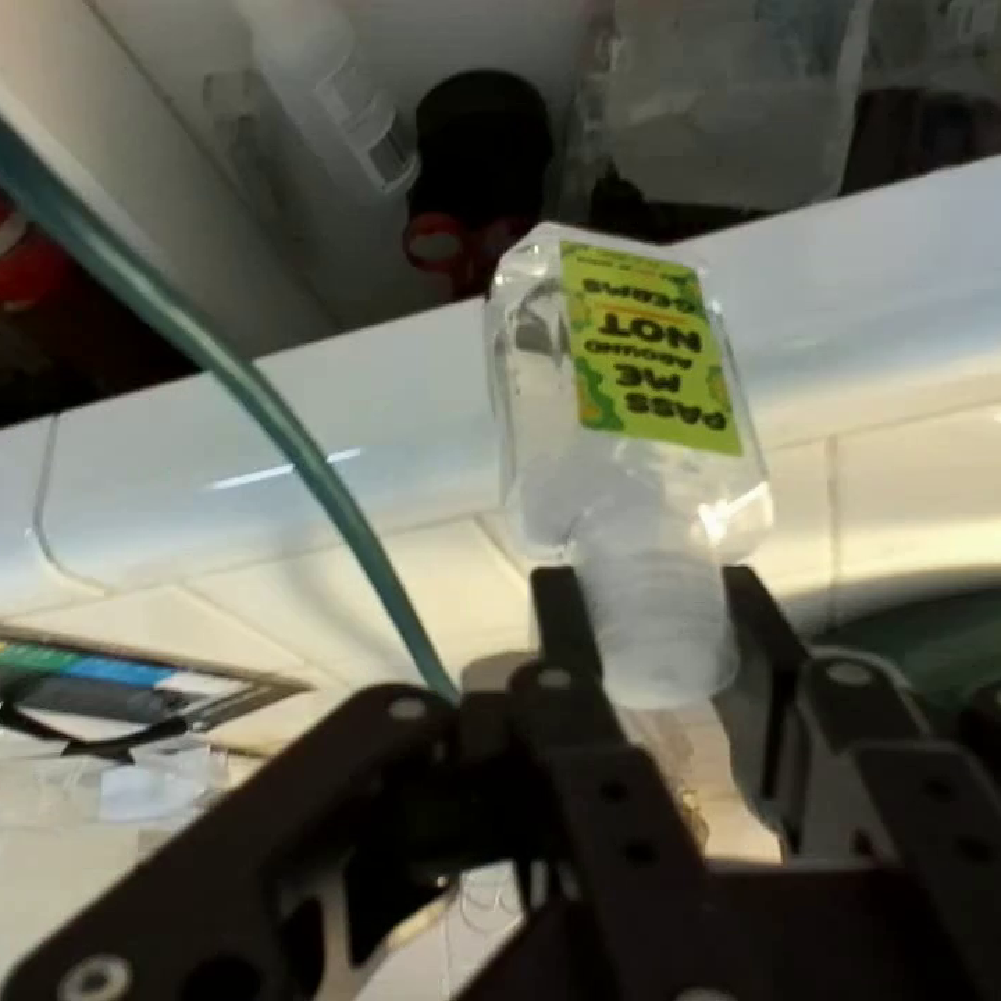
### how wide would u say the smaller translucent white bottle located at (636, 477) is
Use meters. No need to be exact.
0.05 meters

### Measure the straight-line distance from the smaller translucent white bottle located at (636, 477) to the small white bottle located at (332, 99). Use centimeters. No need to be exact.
25 centimeters

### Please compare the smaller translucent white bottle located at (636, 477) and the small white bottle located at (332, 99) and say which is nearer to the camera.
the smaller translucent white bottle

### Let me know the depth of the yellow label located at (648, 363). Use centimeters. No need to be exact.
19 centimeters

